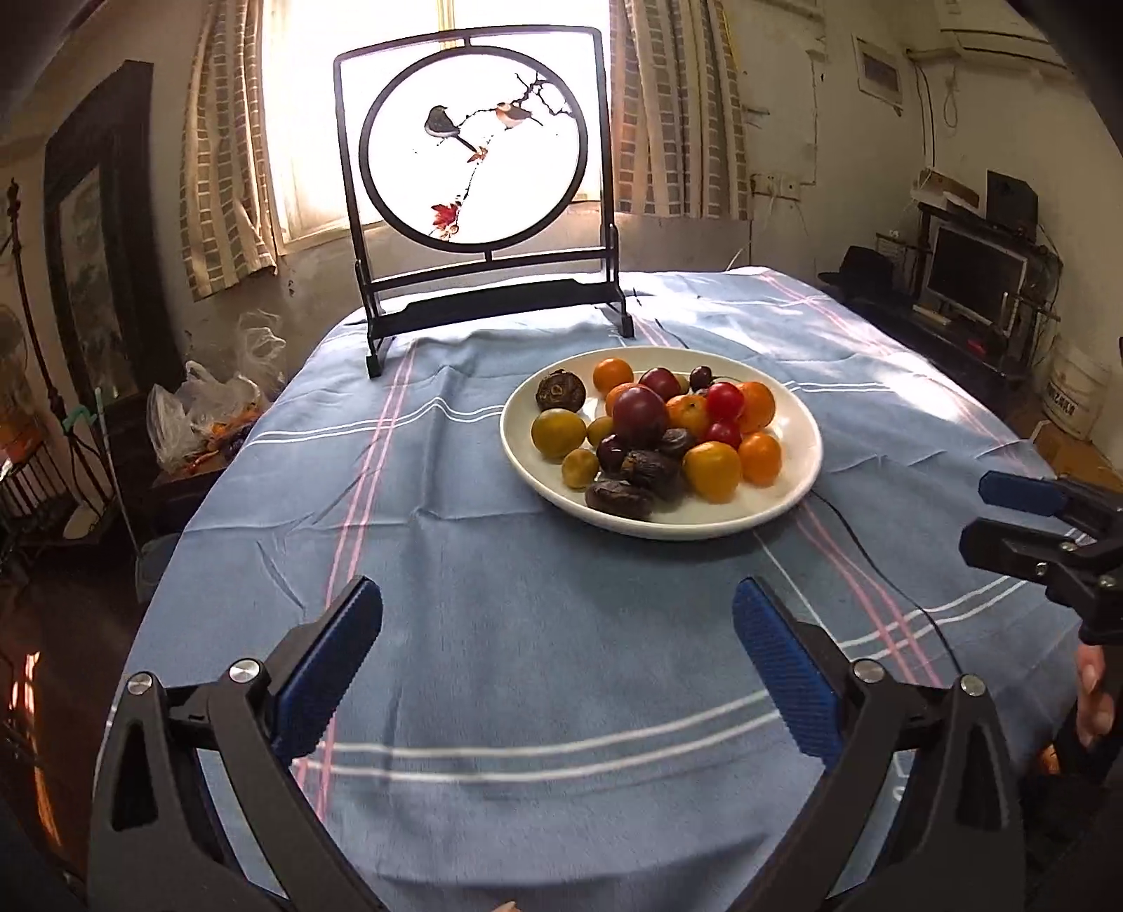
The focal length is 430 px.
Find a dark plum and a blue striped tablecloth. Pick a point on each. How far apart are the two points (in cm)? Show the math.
Dark plum: pixel (639, 416), depth ≈ 28.9 cm
Blue striped tablecloth: pixel (492, 595), depth ≈ 24.2 cm
Offset in the image plane ≈ 14.4 cm
Depth offset = 28.9 - 24.2 = 4.7 cm
Distance = sqrt(offset in the image plane^2 + depth offset^2) = sqrt(14.4^2 + 4.7^2) = 15.1 cm
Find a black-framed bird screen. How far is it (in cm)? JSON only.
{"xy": [477, 155], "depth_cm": 44.7}
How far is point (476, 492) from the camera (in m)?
0.316
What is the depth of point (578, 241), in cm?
117.0
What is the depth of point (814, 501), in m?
0.281
